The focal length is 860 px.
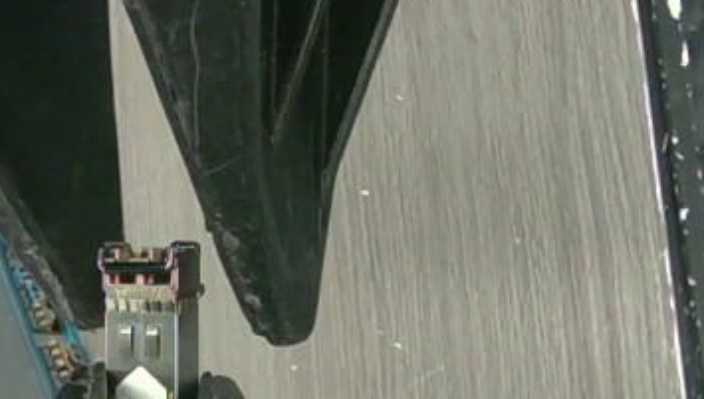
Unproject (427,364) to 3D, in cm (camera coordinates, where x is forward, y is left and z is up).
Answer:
(41.1, -3.4, -7.7)

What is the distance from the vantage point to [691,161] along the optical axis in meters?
0.386

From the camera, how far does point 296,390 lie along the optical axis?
1.422 feet

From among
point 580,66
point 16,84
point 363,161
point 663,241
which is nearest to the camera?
point 16,84

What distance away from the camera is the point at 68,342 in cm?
47.9

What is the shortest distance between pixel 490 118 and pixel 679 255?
100mm

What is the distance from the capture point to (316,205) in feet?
0.454

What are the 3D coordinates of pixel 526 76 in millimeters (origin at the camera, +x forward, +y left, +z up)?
(420, -76, 55)

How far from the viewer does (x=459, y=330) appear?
16.05 inches

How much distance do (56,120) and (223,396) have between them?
0.182 ft

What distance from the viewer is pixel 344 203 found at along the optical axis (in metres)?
0.444

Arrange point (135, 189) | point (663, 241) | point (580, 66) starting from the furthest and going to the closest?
point (135, 189) → point (580, 66) → point (663, 241)

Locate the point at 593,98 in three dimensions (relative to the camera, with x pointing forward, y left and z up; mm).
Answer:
(406, -101, 42)

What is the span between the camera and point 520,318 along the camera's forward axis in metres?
0.399

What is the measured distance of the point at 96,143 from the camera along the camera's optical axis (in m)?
0.149

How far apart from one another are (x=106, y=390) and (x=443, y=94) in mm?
331

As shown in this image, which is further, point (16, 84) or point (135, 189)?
point (135, 189)

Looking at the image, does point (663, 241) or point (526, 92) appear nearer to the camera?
point (663, 241)

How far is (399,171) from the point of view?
1.426 feet

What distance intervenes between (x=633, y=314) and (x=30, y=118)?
30.5cm

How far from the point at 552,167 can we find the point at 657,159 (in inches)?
1.60

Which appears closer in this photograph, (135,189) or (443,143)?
(443,143)

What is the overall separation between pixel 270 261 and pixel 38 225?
1.55 inches
